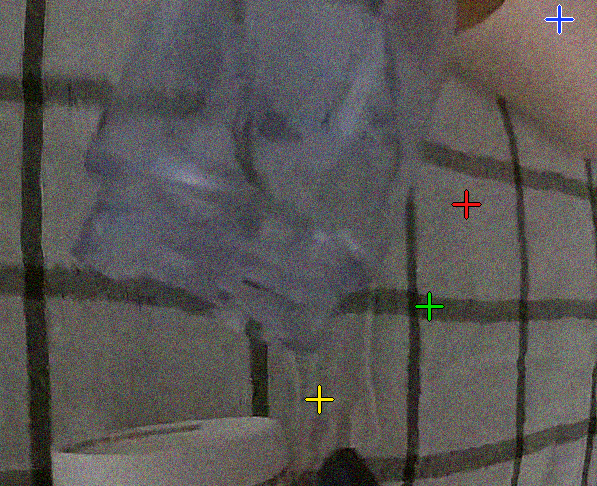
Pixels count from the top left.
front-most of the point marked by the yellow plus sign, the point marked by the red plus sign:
the point marked by the yellow plus sign
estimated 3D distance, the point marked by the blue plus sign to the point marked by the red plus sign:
73 millimetres
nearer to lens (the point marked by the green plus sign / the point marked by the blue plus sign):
the point marked by the blue plus sign
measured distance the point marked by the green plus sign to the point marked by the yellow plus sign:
49 millimetres
